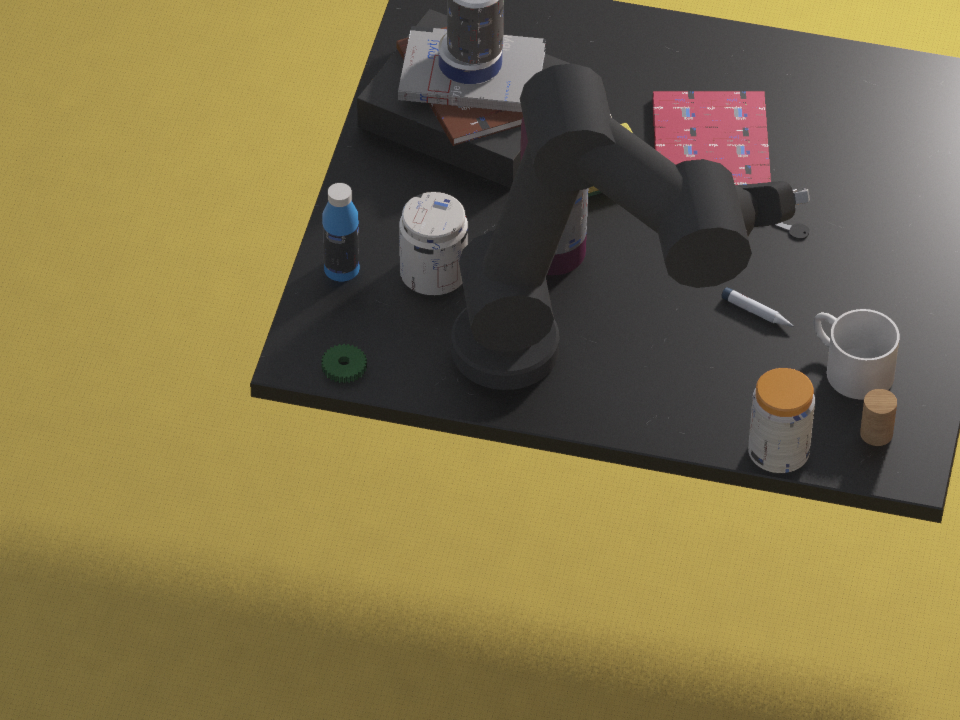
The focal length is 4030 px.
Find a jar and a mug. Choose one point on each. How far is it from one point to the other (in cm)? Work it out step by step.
Jar: at (432, 243), depth ≈ 512.8 cm
Mug: at (860, 351), depth ≈ 513.9 cm
Offset across the image ≈ 56.3 cm
Depth offset = 513.9 - 512.8 = 1.1 cm
Distance = √(offset across the image² + depth offset²) = √(56.3² + 1.1²) = 56.3 cm
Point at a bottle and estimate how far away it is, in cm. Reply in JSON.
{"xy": [340, 234], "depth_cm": 515.2}
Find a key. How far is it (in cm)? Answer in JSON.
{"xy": [795, 230], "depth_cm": 528.0}
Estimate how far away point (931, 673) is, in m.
5.694
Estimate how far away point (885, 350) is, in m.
5.123
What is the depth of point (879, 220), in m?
5.298
